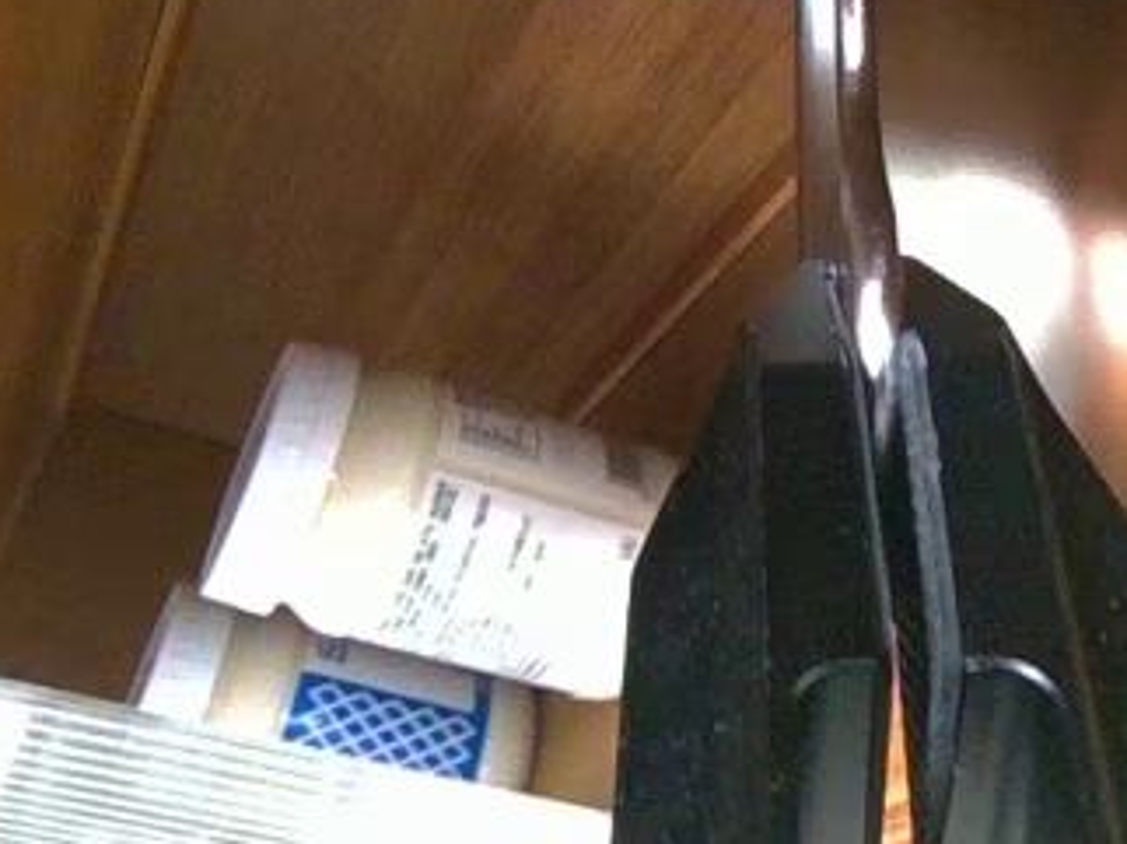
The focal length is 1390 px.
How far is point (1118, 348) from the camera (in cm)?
13.5
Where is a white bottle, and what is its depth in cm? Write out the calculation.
Pixel: (463, 537)
Edges: (405, 649), (476, 400)
Size in pixels = sqrt((476 - 405)^2 + (649 - 400)^2) = 259 px
True size: about 5.5 cm
Depth = focal length * true size / size in pixels = 1390 * 5.5 / 259 = 29.5 cm
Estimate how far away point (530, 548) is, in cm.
29.1
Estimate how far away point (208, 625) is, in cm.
30.7
